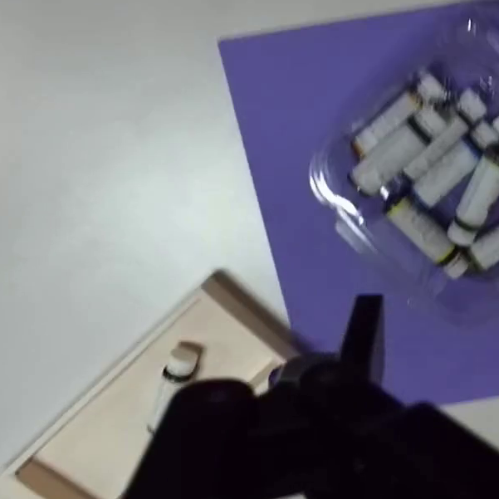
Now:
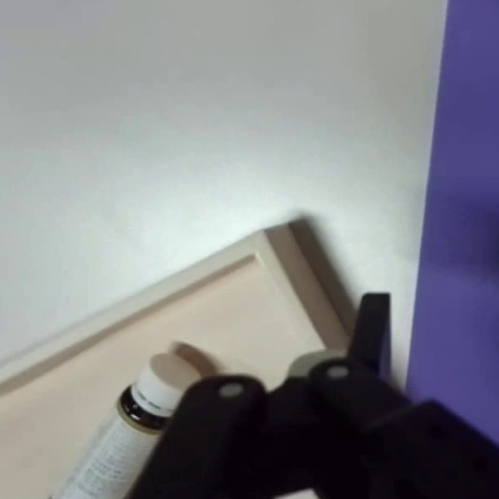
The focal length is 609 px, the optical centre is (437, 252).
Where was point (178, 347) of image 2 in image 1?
[181, 343]
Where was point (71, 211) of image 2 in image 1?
[106, 298]
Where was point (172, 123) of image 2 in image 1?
[139, 246]
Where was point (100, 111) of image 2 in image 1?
[103, 250]
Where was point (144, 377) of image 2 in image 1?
[171, 362]
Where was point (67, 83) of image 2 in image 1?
[82, 242]
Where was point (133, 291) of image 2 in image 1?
[150, 326]
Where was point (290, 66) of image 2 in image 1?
[185, 205]
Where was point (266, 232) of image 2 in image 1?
[201, 287]
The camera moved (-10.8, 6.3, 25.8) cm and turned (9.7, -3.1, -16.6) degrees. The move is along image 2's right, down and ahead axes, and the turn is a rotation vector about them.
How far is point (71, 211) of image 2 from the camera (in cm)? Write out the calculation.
In image 1: (106, 298)
Lens distortion: small
Corrected for the turn = (106, 298) rotated by (-9.7, 3.1, 16.6) degrees = (129, 308)
Shift in y = 308 - 211 = 97 px
Pixels from centre = 308 - 252 = 56 px
Depth = (focal length * move down - pixels from centre * move ahead) / shift = (609 * 6.3 - 56 * 25.8) / 97 = (3836.7 - 1444.8) / 97 = 2391.9 / 97 = 24.7 cm
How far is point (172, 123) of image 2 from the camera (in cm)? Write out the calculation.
In image 1: (139, 246)
Lens distortion: small
Corrected for the turn = (139, 246) rotated by (-9.7, 3.1, 16.6) degrees = (177, 268)
Shift in y = 268 - 123 = 145 px
Pixels from centre = 268 - 252 = 16 px
Depth = (focal length * move down - pixels from centre * move ahead) / shift = (609 * 6.3 - 16 * 25.8) / 145 = (3836.7 - 412.8) / 145 = 3423.9 / 145 = 23.6 cm
